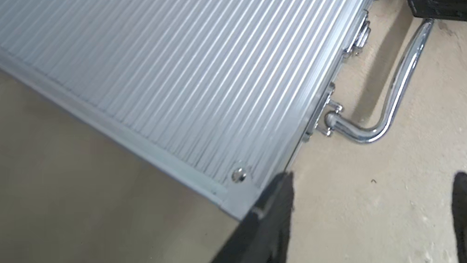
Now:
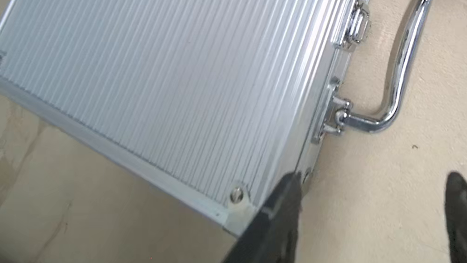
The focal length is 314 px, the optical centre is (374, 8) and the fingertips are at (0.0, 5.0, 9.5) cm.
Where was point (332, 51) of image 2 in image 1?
[339, 57]
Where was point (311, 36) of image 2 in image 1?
[330, 39]
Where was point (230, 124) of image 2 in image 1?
[236, 106]
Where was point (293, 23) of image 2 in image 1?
[316, 23]
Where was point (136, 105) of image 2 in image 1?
[122, 74]
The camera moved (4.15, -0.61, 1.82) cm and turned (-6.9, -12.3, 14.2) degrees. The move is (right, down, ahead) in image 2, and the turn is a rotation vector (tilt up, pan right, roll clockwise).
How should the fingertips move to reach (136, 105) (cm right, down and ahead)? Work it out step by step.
Match in image 1: (122, 74)
Lens distortion: small
Without the rotation = (122, 74) rotated by (6.9, 12.3, -14.2) degrees = (237, 73)
Shift in x = 237 − 136 = 101 px
Pixels from centre = 237 − 374 = -137 px
Depth = (focal length × move right − pixels from centre × move ahead) ÷ shift = (314 × 4.15 − (-137) × 1.82) ÷ 101 = (1303.1 − (-249.34)) ÷ 101 = 1552.44 ÷ 101 = 15.4 cm
Right of the camera ≈ -11.7 cm
Down from the camera ≈ 4.5 cm
From the fingertips = (right, down, depth) − fingertips = (-11.7, 4.5, 15.4) − (0.0, 5.0, 9.5) = (-11.7, -0.5, 5.9) cm
Between the fingers? no
